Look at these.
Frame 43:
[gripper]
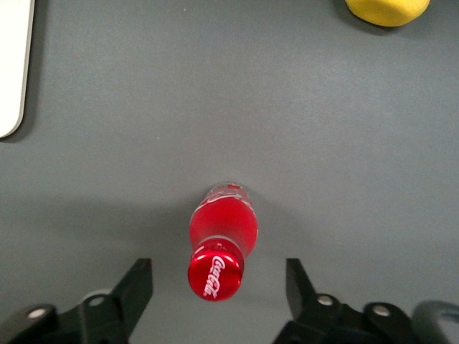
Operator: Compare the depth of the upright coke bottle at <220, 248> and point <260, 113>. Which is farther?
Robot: point <260, 113>
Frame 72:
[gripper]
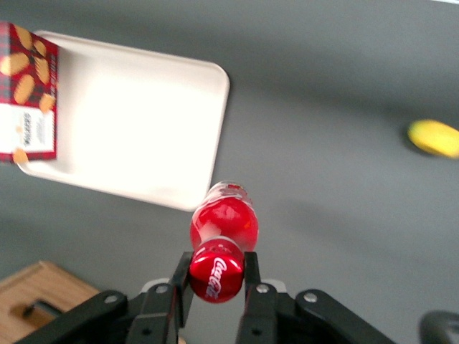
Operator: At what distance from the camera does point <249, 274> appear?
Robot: ~12.3 centimetres
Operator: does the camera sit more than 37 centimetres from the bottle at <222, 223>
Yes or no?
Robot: no
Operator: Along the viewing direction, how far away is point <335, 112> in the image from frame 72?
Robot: ~48.4 centimetres
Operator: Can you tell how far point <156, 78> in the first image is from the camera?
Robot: ~30.2 centimetres
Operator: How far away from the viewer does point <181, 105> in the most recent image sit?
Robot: ~49.7 centimetres
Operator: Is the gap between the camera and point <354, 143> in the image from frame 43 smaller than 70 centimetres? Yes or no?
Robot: yes
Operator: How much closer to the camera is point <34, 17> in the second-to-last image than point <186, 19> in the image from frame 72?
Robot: 18.2 centimetres
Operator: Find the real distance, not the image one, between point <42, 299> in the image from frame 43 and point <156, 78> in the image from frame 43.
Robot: ~28.8 centimetres
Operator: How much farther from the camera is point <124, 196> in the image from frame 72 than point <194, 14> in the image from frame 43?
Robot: 22.6 centimetres
